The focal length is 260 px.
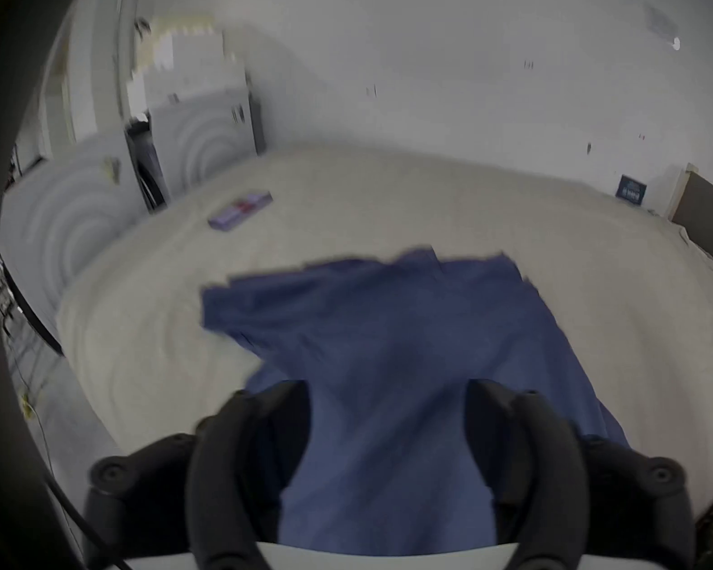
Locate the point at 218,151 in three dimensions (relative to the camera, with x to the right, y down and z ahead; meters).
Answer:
(-0.633, -0.574, 0.935)

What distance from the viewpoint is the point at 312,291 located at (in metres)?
0.34

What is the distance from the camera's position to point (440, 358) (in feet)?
0.88

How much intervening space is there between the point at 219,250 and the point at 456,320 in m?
0.43

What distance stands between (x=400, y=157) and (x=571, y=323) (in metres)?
0.79

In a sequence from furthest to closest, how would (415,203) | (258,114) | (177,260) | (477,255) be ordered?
(258,114), (415,203), (177,260), (477,255)

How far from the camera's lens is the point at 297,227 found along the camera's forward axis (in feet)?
1.61

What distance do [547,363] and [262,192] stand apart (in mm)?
707

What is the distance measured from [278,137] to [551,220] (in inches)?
51.78

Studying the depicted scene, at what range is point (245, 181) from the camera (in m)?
0.72

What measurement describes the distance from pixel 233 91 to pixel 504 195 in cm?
121.4

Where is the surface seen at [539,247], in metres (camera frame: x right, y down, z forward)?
(0.359, -0.070, 0.415)

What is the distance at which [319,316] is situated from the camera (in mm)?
318

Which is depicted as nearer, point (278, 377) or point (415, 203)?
point (278, 377)

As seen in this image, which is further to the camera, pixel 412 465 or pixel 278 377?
pixel 278 377

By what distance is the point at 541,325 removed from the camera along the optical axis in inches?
10.94

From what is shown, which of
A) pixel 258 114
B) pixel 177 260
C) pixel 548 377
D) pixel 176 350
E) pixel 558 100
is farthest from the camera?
pixel 258 114

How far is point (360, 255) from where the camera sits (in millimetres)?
415

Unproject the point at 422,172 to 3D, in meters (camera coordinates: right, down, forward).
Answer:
(0.197, -0.345, 0.717)

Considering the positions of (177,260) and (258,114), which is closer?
(177,260)

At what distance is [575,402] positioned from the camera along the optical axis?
0.21 meters

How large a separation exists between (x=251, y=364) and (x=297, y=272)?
0.484 ft

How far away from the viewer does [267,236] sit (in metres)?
0.47
